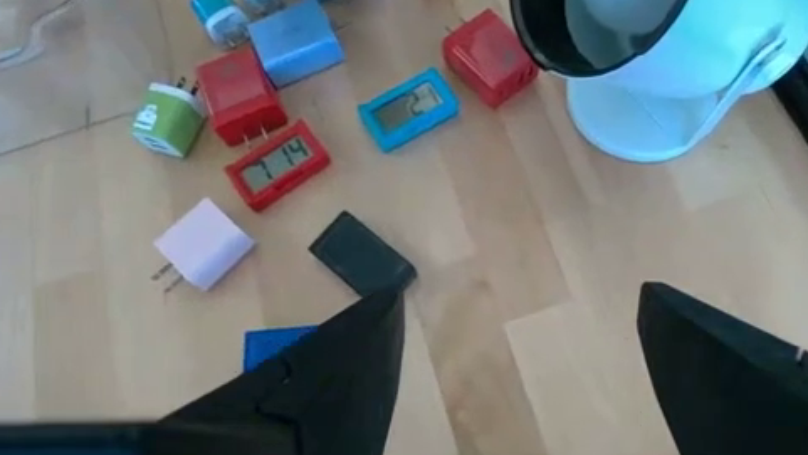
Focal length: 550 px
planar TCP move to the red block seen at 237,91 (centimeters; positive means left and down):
[17.6, -0.4]
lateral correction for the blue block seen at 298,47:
left
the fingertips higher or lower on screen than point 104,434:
higher
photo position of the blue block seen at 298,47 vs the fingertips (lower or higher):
higher
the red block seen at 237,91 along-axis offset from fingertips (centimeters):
28.7
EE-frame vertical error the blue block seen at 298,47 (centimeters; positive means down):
-3.2
